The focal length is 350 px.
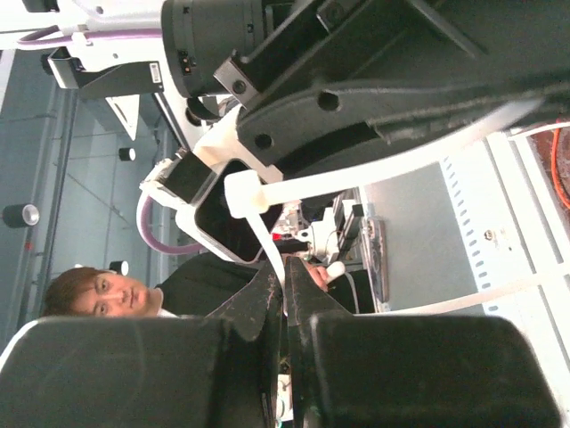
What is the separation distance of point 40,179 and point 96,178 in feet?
2.180

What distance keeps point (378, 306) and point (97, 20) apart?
661 millimetres

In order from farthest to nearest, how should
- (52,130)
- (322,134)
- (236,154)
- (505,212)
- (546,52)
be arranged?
1. (52,130)
2. (505,212)
3. (236,154)
4. (322,134)
5. (546,52)

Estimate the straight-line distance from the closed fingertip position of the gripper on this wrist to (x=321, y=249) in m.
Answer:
0.917

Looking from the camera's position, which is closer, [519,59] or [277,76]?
[519,59]

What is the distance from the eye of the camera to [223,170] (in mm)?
170

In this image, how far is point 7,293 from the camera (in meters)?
2.631

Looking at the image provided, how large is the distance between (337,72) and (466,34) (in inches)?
1.82

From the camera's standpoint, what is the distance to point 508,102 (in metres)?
0.080

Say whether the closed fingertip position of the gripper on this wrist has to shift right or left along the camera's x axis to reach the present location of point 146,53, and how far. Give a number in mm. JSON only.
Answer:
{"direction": "left", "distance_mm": 107}

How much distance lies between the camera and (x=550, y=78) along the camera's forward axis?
0.070 m

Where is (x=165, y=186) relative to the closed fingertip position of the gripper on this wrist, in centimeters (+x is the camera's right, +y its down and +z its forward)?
(-5.1, -3.2, 1.4)

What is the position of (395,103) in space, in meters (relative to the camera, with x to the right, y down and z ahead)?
(0.031, -0.032, 0.100)

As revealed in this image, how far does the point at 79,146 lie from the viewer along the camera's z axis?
3.470 metres

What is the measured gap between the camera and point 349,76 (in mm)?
128

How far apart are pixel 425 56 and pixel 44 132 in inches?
147.26

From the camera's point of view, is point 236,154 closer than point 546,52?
No

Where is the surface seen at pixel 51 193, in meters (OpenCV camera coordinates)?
(-2.078, -0.202, 3.045)

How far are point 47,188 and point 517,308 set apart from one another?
357.5 centimetres

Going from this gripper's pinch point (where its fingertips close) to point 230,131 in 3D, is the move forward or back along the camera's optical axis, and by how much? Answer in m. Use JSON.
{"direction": "forward", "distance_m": 0.019}

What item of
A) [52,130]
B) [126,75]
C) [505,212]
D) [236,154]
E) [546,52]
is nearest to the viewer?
[546,52]

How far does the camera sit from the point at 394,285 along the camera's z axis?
616 mm

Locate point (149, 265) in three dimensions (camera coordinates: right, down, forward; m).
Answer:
(-1.618, 0.566, 4.081)

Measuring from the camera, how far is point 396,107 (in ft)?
0.331

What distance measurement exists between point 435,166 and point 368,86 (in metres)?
0.343

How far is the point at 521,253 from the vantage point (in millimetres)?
281

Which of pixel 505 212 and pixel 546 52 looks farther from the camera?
pixel 505 212
